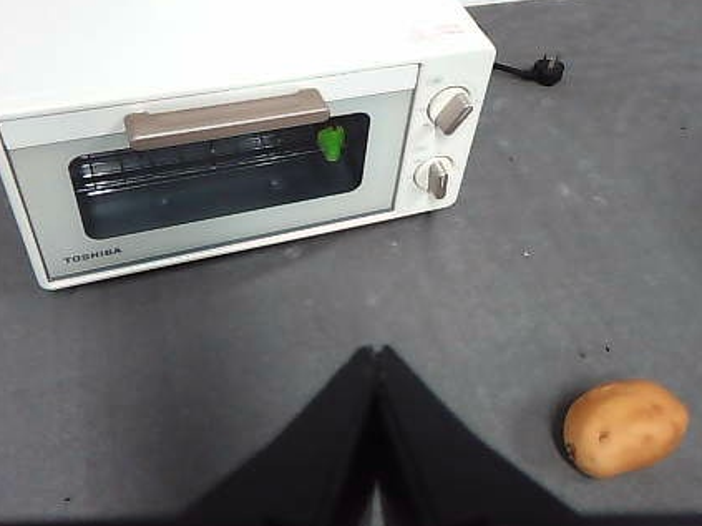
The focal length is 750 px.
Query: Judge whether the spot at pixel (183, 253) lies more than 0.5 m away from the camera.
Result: yep
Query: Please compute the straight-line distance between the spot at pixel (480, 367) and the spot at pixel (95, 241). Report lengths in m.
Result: Straight line: 0.319 m.
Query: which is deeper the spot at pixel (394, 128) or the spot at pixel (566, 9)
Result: I'd go with the spot at pixel (566, 9).
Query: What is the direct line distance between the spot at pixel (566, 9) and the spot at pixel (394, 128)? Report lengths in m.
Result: Around 0.529 m, point to point.
